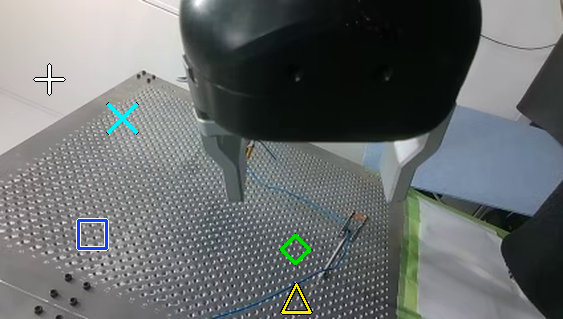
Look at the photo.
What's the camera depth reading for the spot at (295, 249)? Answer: 80.4 centimeters
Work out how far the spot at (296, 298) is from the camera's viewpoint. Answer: 71.1 centimeters
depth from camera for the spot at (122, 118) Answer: 94.4 centimeters
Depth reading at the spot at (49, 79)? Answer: 178.2 centimeters
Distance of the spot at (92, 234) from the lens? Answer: 67.0 centimeters
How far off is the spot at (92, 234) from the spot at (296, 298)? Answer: 36.2 centimeters
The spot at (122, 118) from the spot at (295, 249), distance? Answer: 50.6 centimeters
